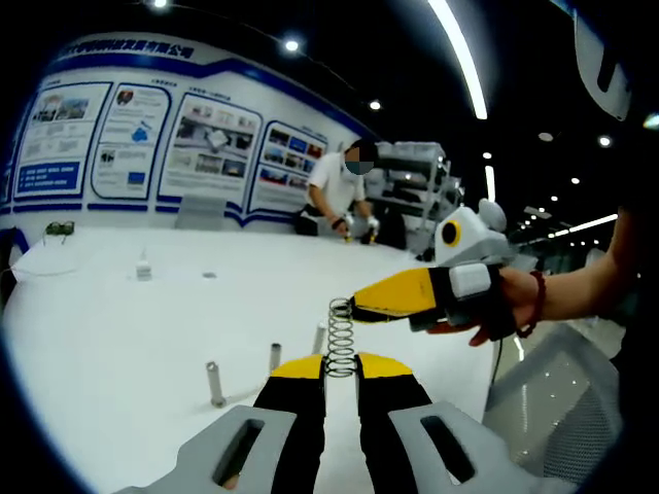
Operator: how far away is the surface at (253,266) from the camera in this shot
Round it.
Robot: Looks like 63 centimeters.
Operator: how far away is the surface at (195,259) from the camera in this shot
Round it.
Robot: Looks like 55 centimeters.
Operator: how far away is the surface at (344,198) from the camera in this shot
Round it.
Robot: Looks like 168 centimeters.
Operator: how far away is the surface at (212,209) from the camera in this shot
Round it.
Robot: Looks like 155 centimeters.
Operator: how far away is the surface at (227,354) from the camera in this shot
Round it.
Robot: Looks like 24 centimeters.
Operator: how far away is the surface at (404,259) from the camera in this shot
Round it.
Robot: Looks like 138 centimeters.
